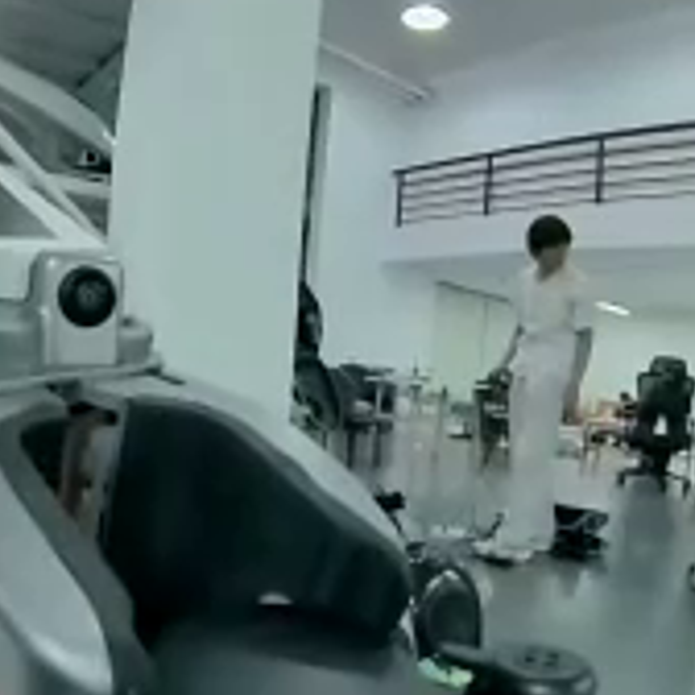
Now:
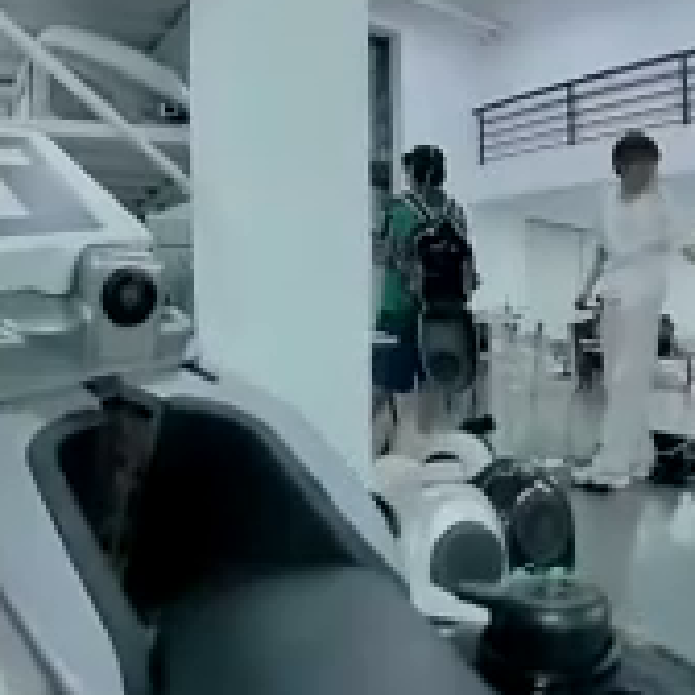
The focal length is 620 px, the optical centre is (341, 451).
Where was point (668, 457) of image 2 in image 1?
[568, 531]
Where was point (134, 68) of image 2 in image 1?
[55, 108]
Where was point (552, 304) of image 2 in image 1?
[457, 367]
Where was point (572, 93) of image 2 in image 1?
[492, 164]
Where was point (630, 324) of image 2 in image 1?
[537, 400]
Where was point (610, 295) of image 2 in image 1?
[520, 372]
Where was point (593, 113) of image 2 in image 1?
[510, 185]
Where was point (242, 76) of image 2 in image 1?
[178, 118]
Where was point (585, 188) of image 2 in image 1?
[498, 257]
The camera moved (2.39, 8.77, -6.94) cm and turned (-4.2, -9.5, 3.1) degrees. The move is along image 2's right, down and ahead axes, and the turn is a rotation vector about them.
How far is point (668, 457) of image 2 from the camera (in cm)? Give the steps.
Match in image 1: (568, 531)
Lens distortion: too large to triangulate
Depth by eye ≈ 295.2 cm
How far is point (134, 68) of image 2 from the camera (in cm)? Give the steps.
Match in image 1: (55, 108)
Lens distortion: too large to triangulate
Depth by eye ≈ 112.4 cm
